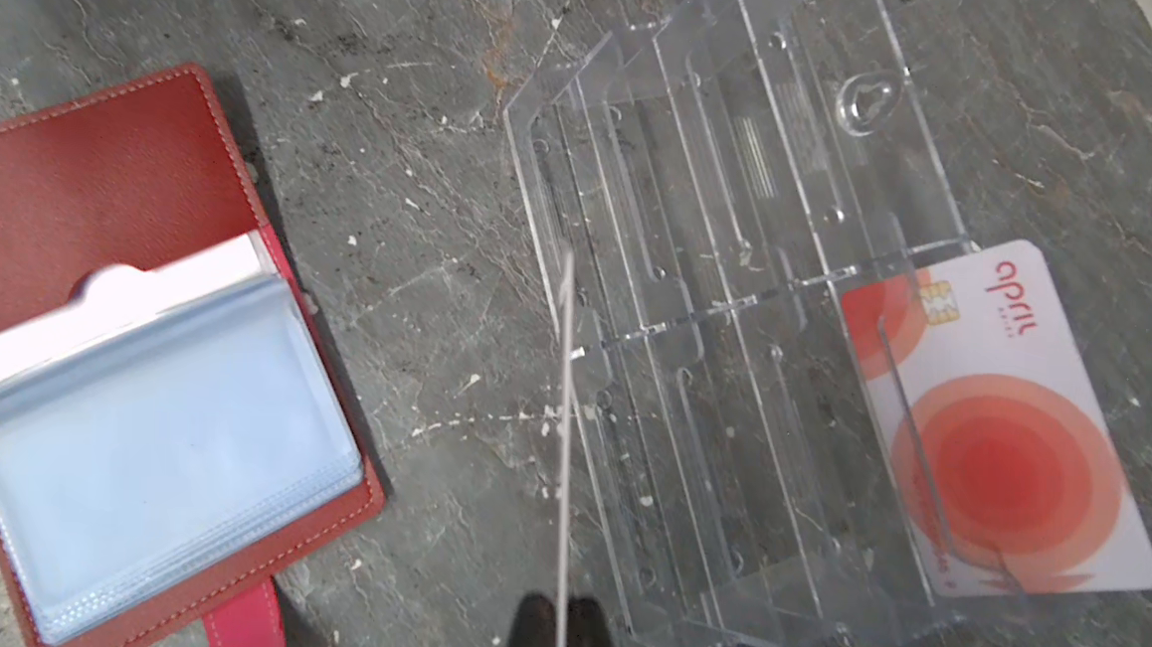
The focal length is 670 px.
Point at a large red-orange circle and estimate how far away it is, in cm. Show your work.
Pixel: (1015, 487)
Edges: (965, 559), (1050, 390)
Size in pixels = √((1050 - 965)² + (559 - 390)²) = 189 px
Physical size ≈ 5.3 cm
Depth = focal length · physical size / size in pixels = 670 · 5.3 / 189 = 18.8 cm
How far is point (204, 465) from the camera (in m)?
0.210
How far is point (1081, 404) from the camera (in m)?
0.182
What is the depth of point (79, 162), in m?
0.220
